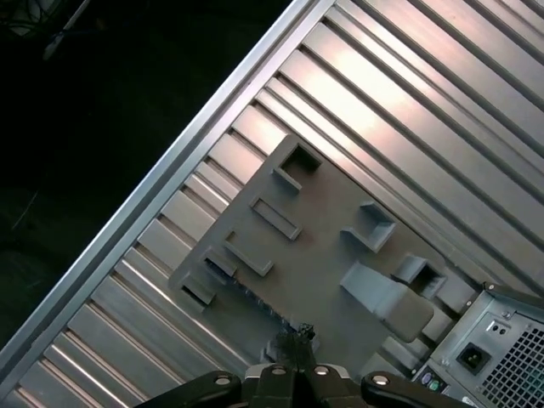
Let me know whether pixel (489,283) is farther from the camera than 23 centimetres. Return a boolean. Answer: True
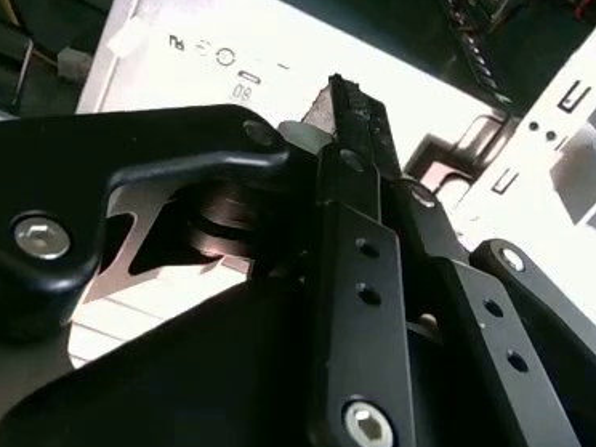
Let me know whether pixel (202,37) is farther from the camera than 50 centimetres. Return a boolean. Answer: False
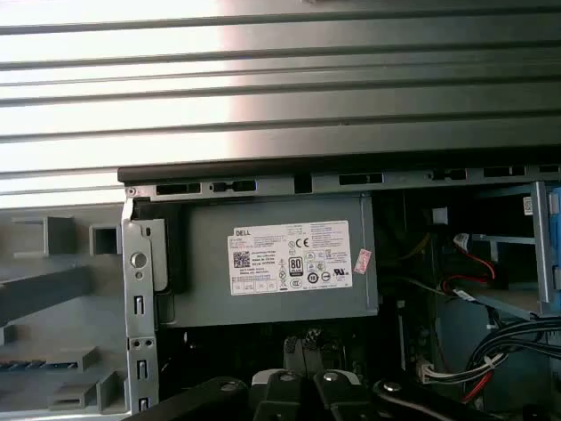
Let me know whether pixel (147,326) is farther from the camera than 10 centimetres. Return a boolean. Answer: True
